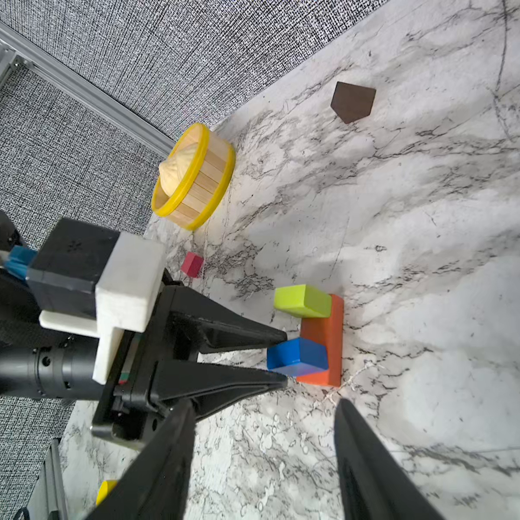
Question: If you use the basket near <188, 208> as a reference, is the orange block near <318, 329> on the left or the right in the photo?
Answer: right

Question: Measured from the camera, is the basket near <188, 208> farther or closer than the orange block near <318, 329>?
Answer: farther

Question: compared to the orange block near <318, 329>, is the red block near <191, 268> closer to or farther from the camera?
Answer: farther

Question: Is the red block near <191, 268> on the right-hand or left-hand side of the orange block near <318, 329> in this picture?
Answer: left

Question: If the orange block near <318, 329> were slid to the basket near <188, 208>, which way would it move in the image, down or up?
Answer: up

